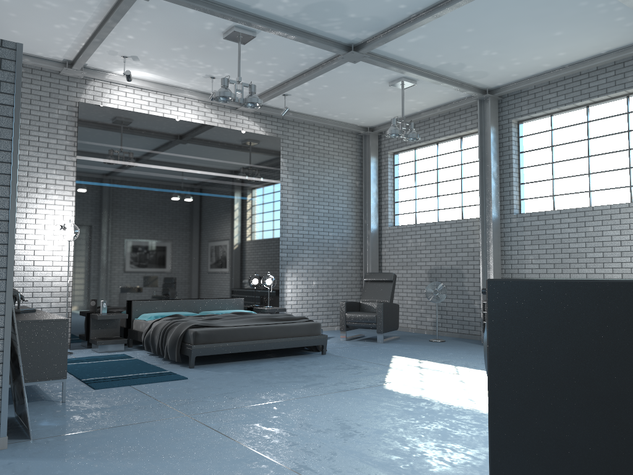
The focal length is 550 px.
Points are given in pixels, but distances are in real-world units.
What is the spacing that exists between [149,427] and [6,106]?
2285mm

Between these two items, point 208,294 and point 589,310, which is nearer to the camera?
point 589,310

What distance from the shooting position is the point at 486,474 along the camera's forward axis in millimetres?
2900

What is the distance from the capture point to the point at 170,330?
6.60 m

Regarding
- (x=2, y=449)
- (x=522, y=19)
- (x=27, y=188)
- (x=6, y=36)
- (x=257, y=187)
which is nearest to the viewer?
(x=2, y=449)

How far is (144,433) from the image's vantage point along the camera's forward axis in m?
3.61

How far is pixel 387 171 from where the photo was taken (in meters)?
10.9

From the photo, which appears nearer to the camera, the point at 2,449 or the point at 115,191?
the point at 2,449

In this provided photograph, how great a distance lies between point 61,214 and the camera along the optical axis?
7.73m

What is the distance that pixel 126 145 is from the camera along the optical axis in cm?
817

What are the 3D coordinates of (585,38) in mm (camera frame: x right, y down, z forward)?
(3345, -2475, 6828)

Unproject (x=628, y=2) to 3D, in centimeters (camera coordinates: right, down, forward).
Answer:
(323, -243, 569)

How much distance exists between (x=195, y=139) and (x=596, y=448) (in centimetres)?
878

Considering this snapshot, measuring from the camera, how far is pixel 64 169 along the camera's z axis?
7.78 metres

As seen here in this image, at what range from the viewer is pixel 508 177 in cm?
863

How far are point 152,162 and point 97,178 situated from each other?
0.86 meters

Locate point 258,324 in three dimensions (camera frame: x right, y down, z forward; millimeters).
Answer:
(-721, 1083, 6838)

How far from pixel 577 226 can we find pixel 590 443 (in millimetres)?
7942

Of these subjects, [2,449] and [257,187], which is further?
[257,187]

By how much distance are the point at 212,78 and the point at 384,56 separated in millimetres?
2608

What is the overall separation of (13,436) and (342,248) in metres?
7.65

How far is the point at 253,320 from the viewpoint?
23.1 ft

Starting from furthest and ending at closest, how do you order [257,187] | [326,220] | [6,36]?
[326,220], [257,187], [6,36]
